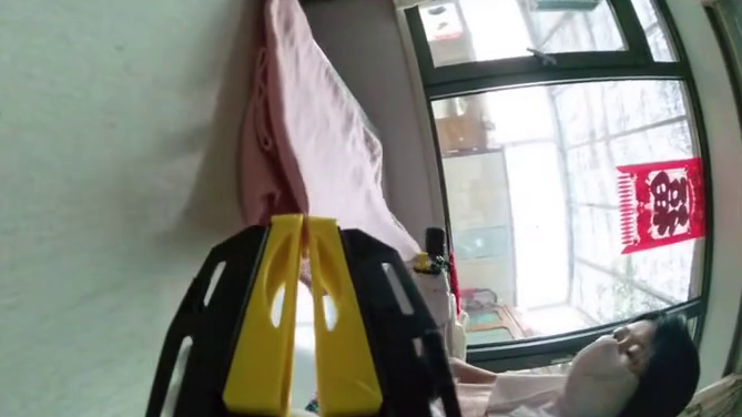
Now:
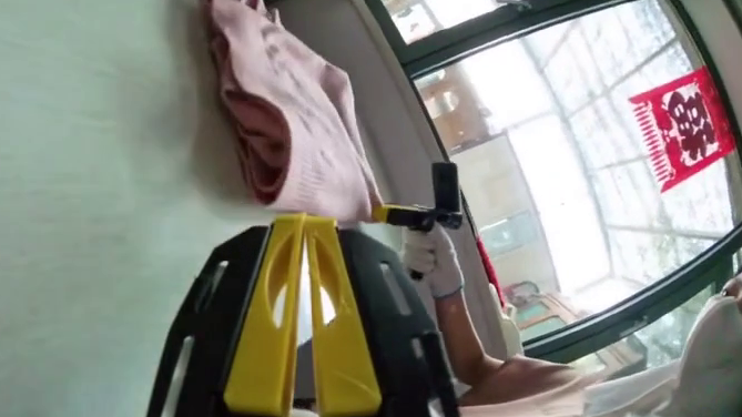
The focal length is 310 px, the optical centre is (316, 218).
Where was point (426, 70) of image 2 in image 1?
[445, 95]
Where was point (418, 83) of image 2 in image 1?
[435, 104]
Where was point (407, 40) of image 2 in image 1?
[436, 64]
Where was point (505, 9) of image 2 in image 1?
[531, 59]
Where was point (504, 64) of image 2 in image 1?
[515, 104]
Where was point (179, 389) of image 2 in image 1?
on the gripper
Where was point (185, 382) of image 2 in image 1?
on the gripper
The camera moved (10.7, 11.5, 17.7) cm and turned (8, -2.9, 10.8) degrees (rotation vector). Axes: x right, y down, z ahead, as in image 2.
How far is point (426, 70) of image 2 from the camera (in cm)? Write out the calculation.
In image 1: (445, 95)
Lens distortion: too large to triangulate
Depth: about 115.7 cm
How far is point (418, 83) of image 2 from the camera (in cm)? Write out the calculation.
In image 1: (435, 104)
Lens distortion: too large to triangulate
Depth: about 121.2 cm
